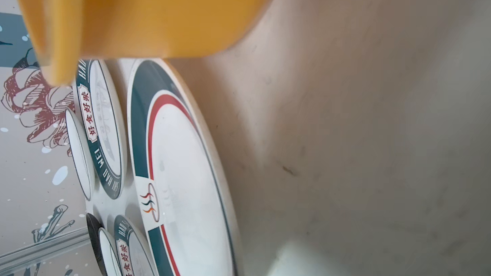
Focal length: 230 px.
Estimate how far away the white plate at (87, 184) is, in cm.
45.0
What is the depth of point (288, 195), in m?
0.100
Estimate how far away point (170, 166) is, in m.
0.167
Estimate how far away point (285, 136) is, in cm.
9.4
